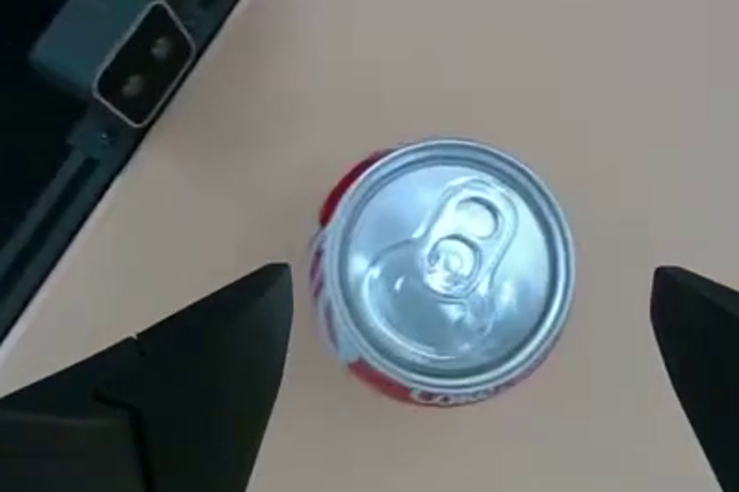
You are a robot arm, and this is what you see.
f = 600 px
Prompt: After going 1cm forward, am I still short of the can? Reply YES or NO.
Response: YES

Prompt: Where does the can sit laterally compared with the fingertips (cm)?
Response: 0.5cm to the left

